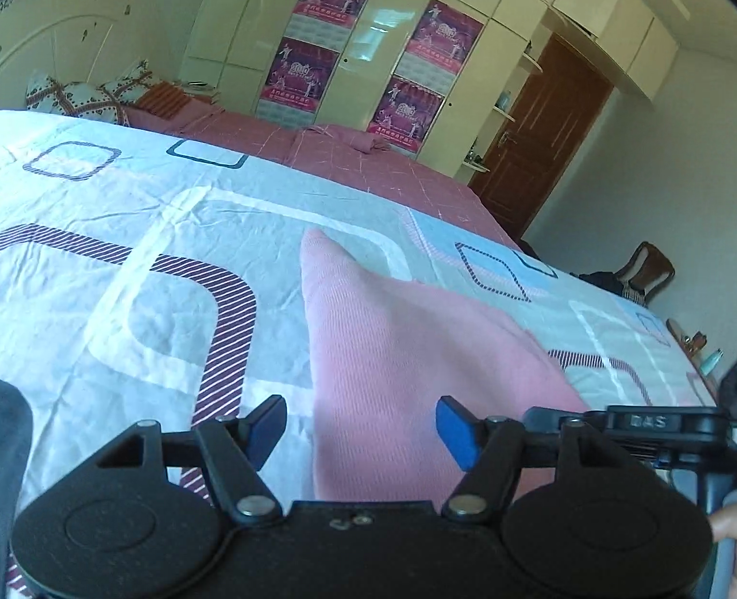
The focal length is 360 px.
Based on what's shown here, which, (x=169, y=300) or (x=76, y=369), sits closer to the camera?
(x=76, y=369)

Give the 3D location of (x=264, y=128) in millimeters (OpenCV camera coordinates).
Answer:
(-502, -836, 1551)

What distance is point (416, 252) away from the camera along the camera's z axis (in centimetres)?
41.9

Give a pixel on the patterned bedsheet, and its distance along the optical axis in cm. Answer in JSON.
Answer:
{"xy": [131, 280], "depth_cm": 21.4}

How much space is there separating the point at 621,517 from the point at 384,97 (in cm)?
247.6

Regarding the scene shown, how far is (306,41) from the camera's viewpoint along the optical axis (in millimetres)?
1802

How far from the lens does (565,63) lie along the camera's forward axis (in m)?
2.300

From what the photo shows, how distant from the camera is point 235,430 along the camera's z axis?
103 millimetres

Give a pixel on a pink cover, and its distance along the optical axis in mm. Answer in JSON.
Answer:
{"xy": [353, 151], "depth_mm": 1541}

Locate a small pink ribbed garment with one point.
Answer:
(396, 357)

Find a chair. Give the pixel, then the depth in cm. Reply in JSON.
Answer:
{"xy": [646, 271], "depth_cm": 199.1}

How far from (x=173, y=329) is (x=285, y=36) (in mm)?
2326

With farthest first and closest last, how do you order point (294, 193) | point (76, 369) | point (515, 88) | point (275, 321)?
point (515, 88) → point (294, 193) → point (275, 321) → point (76, 369)

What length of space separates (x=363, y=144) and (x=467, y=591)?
68.99 inches

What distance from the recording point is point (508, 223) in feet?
11.042

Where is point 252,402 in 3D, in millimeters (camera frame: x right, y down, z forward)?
(-66, 58, 190)

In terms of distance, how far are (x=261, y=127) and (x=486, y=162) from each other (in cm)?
210.5

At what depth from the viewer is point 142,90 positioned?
1110mm

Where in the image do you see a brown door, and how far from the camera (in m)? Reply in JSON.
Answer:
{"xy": [540, 136], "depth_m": 2.790}

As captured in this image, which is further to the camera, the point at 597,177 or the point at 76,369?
the point at 597,177

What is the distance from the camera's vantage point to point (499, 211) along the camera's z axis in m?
3.269

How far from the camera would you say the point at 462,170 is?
2.737 metres
